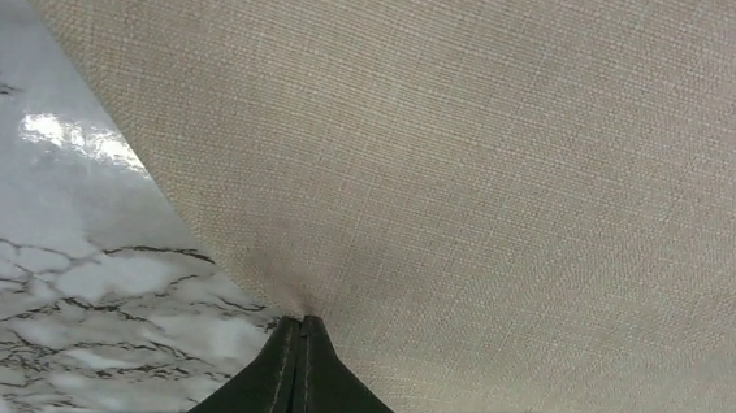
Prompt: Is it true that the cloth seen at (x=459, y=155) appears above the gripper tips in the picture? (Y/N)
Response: Y.

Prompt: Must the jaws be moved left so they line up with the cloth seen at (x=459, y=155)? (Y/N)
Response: N.

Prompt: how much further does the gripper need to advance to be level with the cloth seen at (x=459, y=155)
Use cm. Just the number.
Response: 2

